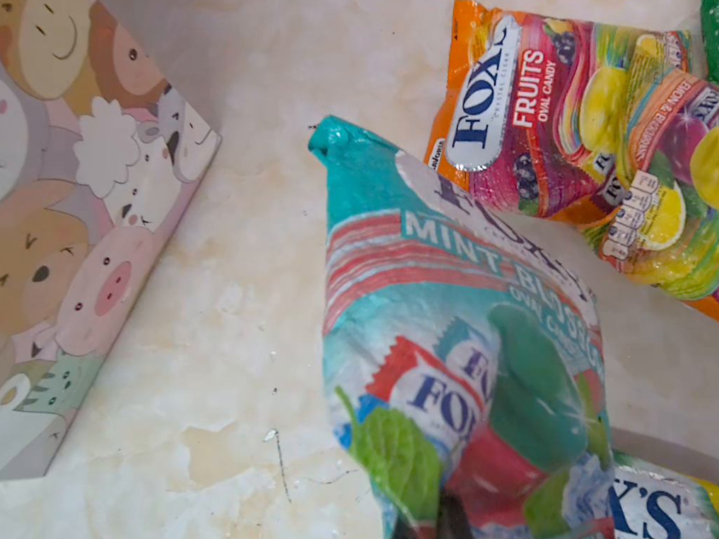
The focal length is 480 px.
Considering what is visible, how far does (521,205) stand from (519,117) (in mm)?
46

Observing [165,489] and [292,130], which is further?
[292,130]

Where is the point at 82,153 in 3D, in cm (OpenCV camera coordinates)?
(-12.4, -5.0, 23.8)

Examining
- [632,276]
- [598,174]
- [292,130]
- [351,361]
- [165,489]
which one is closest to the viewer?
[351,361]

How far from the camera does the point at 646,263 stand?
0.662 ft

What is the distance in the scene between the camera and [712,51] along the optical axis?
25.8 centimetres

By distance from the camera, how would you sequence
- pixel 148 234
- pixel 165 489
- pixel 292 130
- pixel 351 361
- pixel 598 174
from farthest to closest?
pixel 292 130 > pixel 148 234 > pixel 165 489 > pixel 598 174 > pixel 351 361

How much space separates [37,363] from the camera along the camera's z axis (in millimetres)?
255

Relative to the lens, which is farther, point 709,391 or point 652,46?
point 652,46

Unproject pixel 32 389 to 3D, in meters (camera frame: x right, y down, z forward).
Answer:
(-0.155, 0.054, 0.260)

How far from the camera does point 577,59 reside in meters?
0.254

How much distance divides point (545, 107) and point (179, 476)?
271 millimetres

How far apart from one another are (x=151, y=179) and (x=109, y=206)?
0.098 ft

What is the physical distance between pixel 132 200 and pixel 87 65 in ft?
0.216

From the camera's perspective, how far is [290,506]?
25.3 centimetres

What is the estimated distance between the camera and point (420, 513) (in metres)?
0.084

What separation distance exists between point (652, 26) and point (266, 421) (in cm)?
33.5

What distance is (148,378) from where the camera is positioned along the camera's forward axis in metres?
0.295

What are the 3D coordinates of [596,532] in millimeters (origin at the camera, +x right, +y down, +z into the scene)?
(55, 57, 105)

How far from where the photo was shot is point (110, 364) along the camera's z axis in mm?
303

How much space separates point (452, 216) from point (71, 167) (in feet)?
0.621

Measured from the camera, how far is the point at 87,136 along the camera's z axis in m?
0.238
